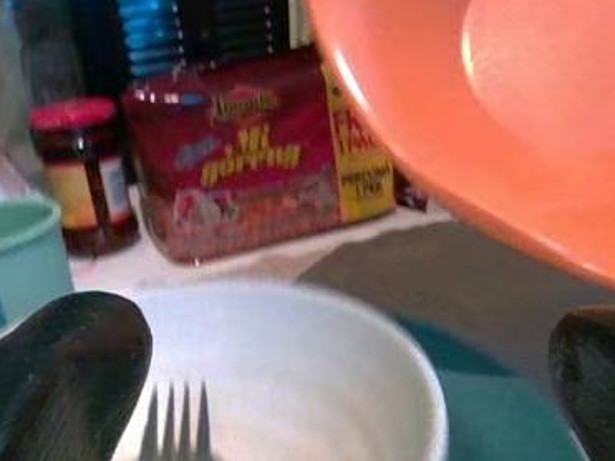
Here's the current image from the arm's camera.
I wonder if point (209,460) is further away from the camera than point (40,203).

no

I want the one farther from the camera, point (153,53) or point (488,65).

point (153,53)

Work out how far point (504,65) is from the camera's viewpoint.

0.268 metres

